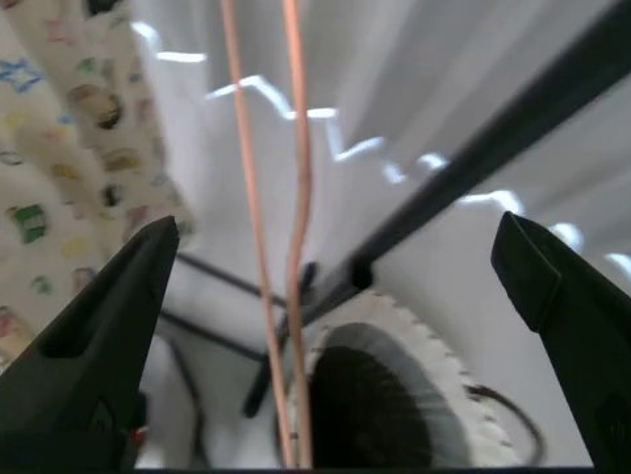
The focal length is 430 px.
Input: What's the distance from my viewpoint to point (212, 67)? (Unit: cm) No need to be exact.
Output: 118 cm
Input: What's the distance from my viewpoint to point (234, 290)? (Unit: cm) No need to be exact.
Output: 110 cm
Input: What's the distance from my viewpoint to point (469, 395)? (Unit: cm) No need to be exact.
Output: 69 cm
